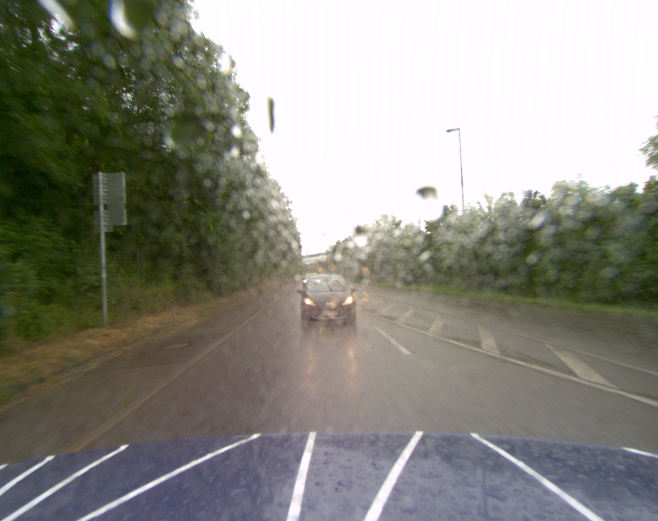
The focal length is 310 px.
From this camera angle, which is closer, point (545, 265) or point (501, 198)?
point (545, 265)

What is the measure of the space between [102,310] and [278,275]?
36.1 metres

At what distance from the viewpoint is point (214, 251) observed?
15.0 metres

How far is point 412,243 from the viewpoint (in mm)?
30918

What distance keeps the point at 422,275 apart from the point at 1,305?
2736 cm

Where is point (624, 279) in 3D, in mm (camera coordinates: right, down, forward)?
(9825, 664, 11001)

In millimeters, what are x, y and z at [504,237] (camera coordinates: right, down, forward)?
(9593, -1189, 17941)

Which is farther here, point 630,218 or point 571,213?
point 571,213

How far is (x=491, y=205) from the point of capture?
20.0 metres

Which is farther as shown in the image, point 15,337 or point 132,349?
point 132,349

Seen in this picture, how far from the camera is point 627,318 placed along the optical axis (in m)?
9.14

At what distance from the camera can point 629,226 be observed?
12.3 metres

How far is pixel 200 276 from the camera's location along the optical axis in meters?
15.7

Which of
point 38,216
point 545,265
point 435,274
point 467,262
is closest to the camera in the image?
point 38,216

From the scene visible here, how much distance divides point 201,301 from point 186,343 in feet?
21.9

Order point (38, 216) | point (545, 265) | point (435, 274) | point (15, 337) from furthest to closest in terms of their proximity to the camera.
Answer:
point (435, 274), point (545, 265), point (38, 216), point (15, 337)

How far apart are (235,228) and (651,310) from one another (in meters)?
20.5

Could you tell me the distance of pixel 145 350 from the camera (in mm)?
7262

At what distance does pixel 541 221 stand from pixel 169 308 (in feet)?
54.4

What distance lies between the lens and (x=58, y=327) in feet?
20.7

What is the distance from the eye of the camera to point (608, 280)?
38.0 ft

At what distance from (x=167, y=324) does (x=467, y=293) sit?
49.8ft

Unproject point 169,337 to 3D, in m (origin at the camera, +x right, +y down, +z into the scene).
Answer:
(-4.60, 2.21, 8.73)
